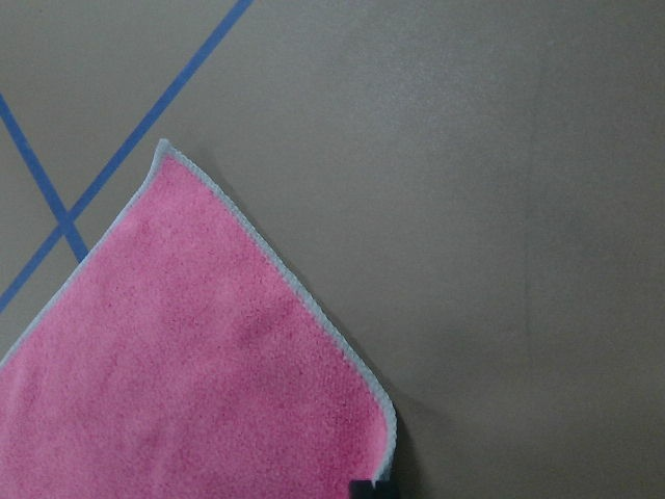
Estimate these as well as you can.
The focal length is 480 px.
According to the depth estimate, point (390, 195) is 0.22 m from the camera.
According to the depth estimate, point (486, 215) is 0.20 m from the camera.
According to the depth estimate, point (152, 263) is 0.26 m from the camera.
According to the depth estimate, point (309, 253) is 0.23 m from the camera.
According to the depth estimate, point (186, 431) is 0.23 m from the camera.
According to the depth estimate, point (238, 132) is 0.26 m from the camera.
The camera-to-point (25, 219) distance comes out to 0.33 m.
